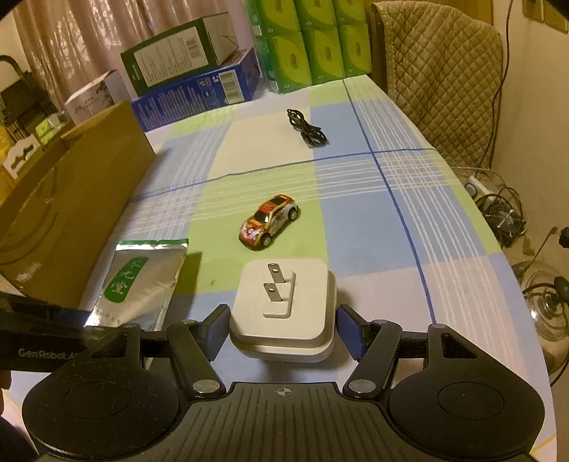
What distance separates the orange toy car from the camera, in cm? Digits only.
24.4
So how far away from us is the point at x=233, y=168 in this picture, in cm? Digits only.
34.8
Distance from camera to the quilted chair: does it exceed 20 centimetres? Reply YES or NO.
YES
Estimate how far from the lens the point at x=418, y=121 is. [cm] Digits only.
61.9
